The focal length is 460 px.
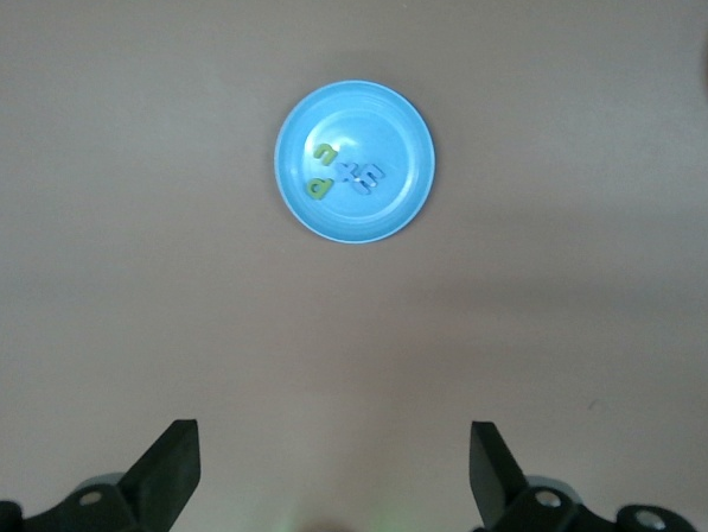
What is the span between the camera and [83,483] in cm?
72.2

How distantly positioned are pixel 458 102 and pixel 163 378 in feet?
1.851

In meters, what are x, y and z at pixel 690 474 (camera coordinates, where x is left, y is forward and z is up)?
(-0.508, 0.673, -0.314)

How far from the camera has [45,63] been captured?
592 mm

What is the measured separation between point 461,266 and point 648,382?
325 millimetres

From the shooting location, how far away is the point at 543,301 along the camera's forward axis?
629 millimetres

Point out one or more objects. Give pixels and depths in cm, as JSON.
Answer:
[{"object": "blue plate", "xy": [395, 113], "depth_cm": 57.4}]

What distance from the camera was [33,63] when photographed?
1.945ft

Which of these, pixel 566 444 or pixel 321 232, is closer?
pixel 321 232

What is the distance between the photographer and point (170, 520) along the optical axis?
12.7 cm

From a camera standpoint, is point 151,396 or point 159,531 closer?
point 159,531

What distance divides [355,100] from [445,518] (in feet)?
2.074

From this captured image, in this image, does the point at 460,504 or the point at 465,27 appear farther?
the point at 460,504

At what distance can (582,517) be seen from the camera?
0.100m

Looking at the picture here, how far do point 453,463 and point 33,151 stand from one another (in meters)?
0.735

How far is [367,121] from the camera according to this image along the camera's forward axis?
1.920 feet

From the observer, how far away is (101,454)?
710 millimetres

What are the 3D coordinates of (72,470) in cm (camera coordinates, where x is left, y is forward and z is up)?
(44.1, 71.9, -32.1)
